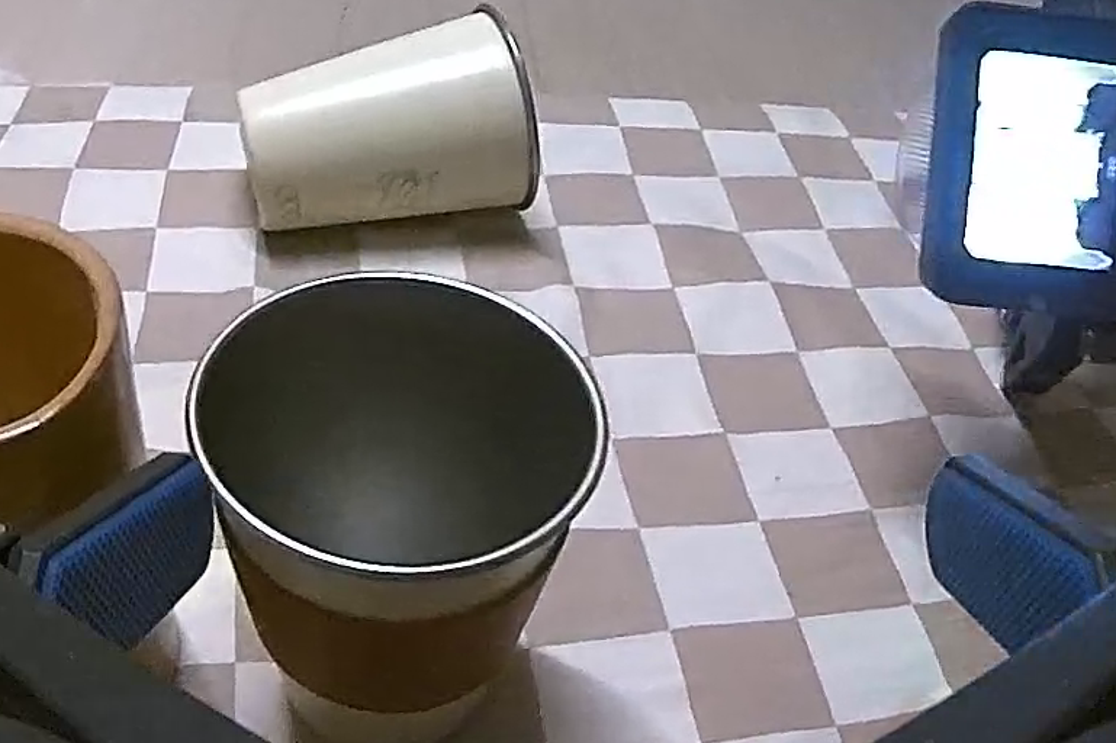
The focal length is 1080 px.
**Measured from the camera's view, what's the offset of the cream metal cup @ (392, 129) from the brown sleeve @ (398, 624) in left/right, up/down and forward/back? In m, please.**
left 0.032 m, up 0.110 m, forward 0.196 m

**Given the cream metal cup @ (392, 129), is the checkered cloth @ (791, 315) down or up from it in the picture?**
down

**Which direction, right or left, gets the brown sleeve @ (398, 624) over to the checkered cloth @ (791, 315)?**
right

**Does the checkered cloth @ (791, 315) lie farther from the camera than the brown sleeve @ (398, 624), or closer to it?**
farther

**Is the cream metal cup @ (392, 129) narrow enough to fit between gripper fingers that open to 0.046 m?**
no

